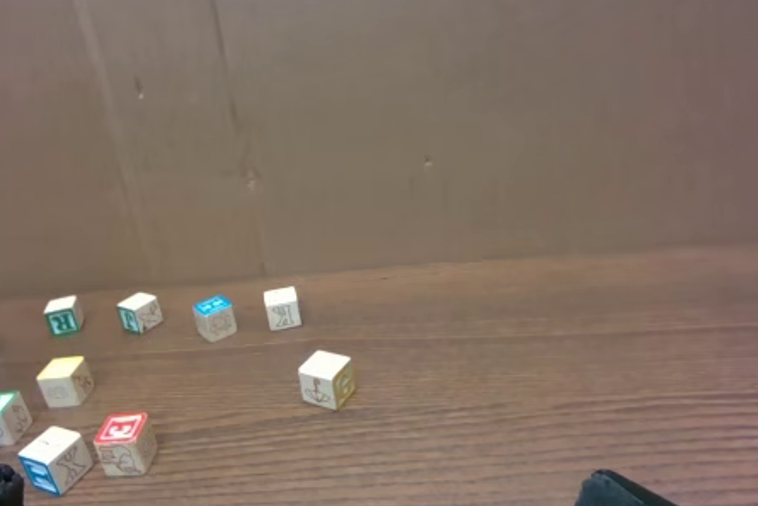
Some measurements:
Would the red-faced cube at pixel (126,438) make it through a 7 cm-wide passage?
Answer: yes
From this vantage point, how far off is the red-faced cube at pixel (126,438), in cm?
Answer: 36.5 cm
